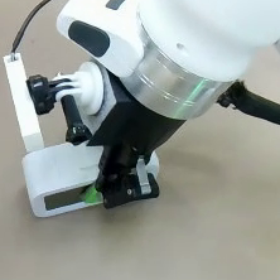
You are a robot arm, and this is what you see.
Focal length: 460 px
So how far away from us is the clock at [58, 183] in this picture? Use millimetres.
431 millimetres or so.
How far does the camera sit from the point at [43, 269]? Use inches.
The camera is 18.1 inches from the point at [43, 269].
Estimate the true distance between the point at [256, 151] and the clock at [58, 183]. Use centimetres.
I get 26.1 centimetres.
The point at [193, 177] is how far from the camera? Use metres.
The depth is 0.534 metres.
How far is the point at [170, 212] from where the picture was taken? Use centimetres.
51.0 centimetres, roughly.
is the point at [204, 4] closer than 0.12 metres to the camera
no
